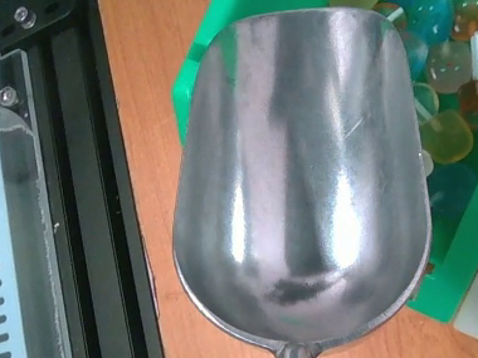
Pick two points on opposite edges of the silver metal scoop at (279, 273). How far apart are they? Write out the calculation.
Real size: about 5.1 cm
Edges: (184, 285), (426, 255)
Apparent size = sqrt((426 - 184)^2 + (285 - 255)^2) = 244 px
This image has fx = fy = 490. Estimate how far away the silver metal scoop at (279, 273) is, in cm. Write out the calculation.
Distance from the camera = focal length * real size / apparent size = 490 * 5.1 / 244 = 10.2 cm
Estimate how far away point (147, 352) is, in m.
0.26
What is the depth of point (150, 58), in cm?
27.9
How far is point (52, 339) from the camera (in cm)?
28.0
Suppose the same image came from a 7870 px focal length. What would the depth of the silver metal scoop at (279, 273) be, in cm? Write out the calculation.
Distance from the camera = focal length * real size / apparent size = 7870 * 5.1 / 244 = 164.5 cm
